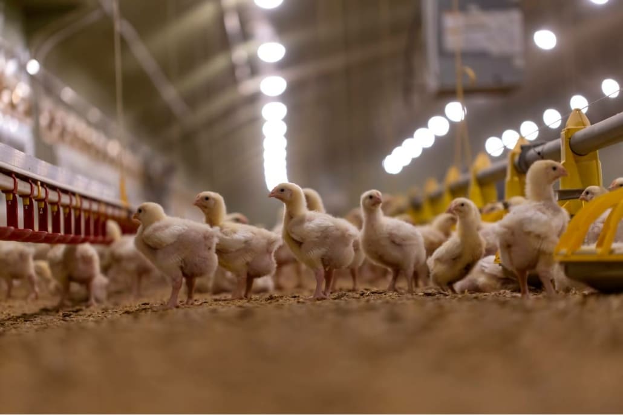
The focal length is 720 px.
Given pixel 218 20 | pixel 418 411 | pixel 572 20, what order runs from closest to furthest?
pixel 418 411
pixel 572 20
pixel 218 20

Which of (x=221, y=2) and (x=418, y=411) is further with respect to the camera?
(x=221, y=2)

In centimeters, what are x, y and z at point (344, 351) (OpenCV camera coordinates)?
(9, 40, 198)

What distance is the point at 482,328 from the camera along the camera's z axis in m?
2.25

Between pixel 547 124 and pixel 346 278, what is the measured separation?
12.7 ft

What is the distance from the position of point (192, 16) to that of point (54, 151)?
142 inches

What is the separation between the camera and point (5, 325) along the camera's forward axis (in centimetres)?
438

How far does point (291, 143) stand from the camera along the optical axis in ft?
51.5

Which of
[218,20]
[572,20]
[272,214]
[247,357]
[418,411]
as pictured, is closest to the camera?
[418,411]

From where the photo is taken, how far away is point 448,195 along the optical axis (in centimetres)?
905

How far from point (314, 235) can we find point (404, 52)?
13.8 metres

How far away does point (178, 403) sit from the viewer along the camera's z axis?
168cm

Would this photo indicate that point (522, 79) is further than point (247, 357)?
Yes

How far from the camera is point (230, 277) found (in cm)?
662

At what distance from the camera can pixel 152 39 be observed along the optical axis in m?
13.4

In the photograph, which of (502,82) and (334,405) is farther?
(502,82)

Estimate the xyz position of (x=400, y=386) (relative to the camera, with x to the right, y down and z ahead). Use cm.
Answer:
(21, 41, 167)

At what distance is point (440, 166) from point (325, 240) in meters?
7.62

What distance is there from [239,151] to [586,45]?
12679mm

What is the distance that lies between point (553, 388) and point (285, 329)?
941mm

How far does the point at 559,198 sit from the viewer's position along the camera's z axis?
4.63 metres

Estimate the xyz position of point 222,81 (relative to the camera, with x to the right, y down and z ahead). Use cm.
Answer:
(-216, -304, 1747)

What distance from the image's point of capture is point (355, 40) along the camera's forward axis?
1659 centimetres
